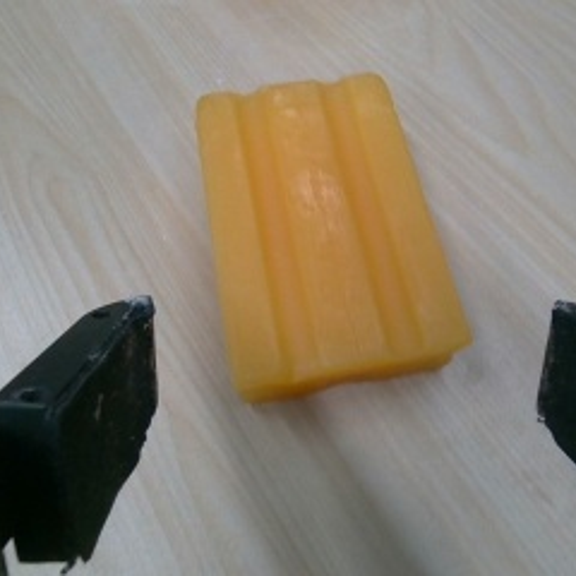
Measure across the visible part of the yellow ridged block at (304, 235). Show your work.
Physical size: about 6.8 cm
Opposite edges: (217, 251), (428, 214)
Apparent size = sqrt((428 - 217)^2 + (251 - 214)^2) = 214 px
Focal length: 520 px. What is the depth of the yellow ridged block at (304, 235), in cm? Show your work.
Depth = focal length * physical size / apparent size = 520 * 6.8 / 214 = 16.5 cm
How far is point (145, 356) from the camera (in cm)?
8.9
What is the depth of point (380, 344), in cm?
15.1
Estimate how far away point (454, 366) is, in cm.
17.8
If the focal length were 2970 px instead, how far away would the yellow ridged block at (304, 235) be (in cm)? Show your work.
Depth = focal length * physical size / apparent size = 2970 * 6.8 / 214 = 94.4 cm
